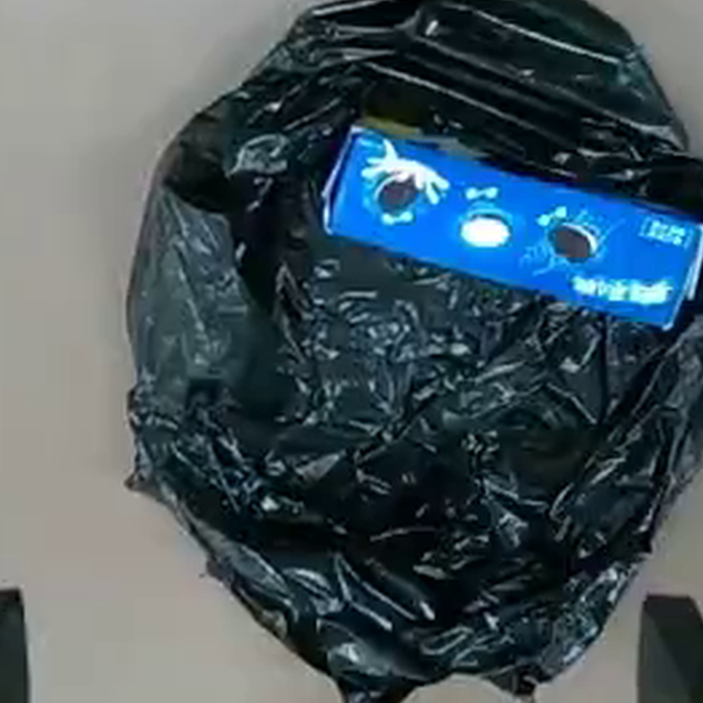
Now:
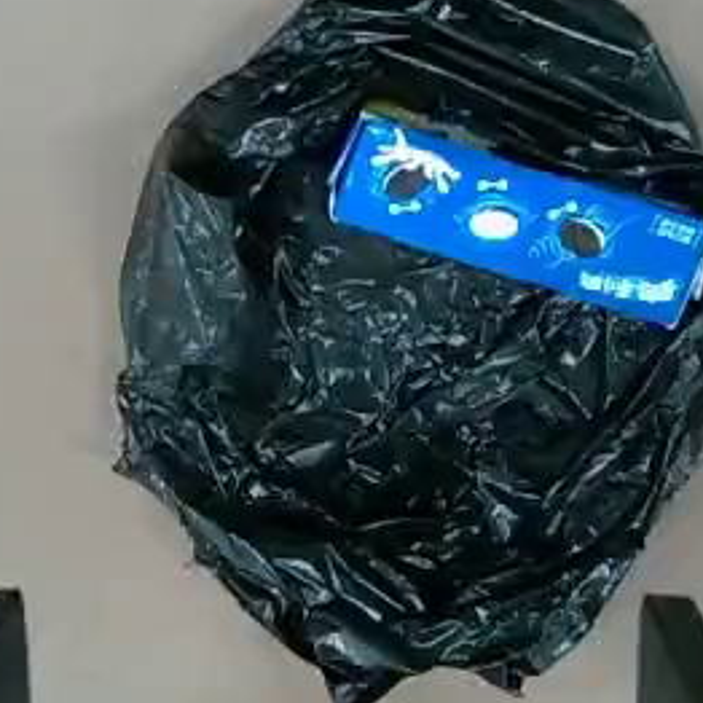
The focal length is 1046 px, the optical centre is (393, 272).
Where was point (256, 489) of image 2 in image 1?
[267, 502]
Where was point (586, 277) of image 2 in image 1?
[579, 281]
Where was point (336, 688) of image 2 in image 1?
[350, 697]
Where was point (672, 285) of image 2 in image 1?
[665, 287]
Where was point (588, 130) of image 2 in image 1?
[577, 137]
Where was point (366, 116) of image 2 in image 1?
[356, 130]
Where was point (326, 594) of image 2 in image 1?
[336, 604]
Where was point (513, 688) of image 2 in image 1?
[525, 694]
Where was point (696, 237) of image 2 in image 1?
[686, 238]
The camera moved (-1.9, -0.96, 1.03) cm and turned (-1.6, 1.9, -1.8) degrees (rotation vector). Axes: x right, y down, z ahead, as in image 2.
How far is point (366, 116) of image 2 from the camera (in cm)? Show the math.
Same point in image 1: (356, 130)
Lens distortion: small
Without the rotation = (356, 130) rotated by (1.6, -1.9, 1.8) degrees = (326, 98)
Disparity in x = 326 - 366 = -40 px
Pixels from centre = 326 - 393 = -67 px
Depth = (focal length * move right - pixels from centre * move ahead) / disparity = (1046 * (-1.9) - (-67) * 1.03) / (-40) = (-1987.4 - (-69.01)) / (-40) = -1918.39 / (-40) = 48.0 cm
